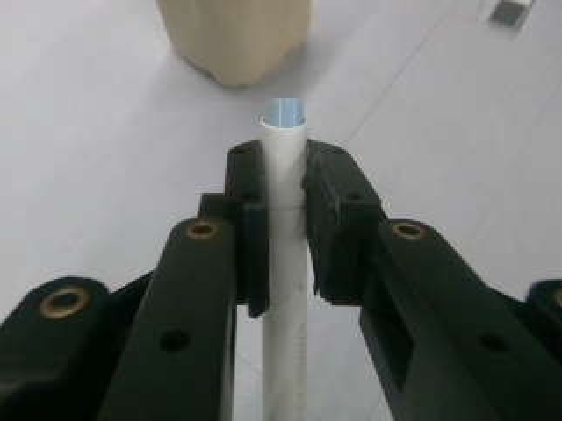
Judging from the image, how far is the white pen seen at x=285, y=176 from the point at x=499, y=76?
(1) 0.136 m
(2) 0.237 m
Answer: 2
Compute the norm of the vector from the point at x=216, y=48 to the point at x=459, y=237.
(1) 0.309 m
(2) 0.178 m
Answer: 2
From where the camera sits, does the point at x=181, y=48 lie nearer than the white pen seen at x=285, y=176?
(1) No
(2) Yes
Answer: 1
